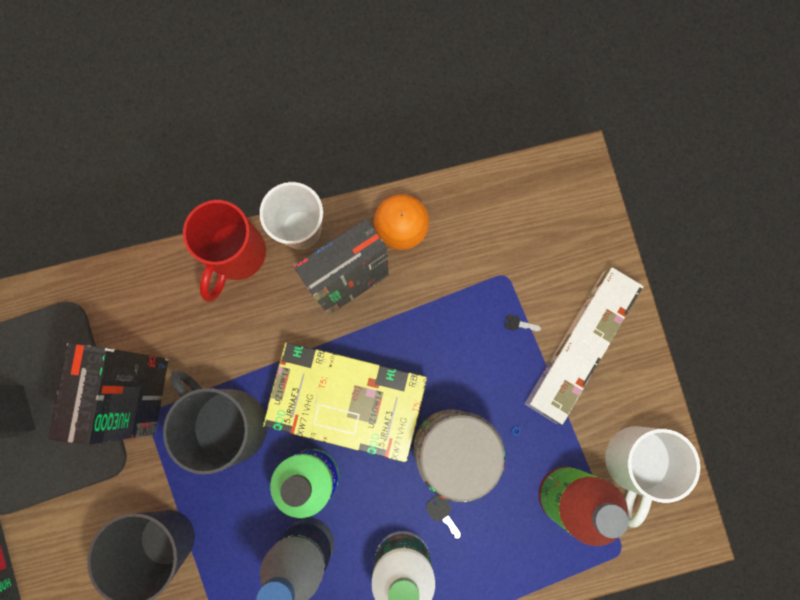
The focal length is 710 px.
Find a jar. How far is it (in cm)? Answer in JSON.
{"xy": [459, 455], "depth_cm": 69.1}
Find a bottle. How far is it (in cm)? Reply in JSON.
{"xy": [304, 483], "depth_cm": 70.0}
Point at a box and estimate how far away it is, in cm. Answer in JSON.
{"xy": [345, 402], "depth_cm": 78.4}
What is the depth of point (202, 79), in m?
1.618
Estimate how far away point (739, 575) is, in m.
1.472
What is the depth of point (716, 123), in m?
1.608
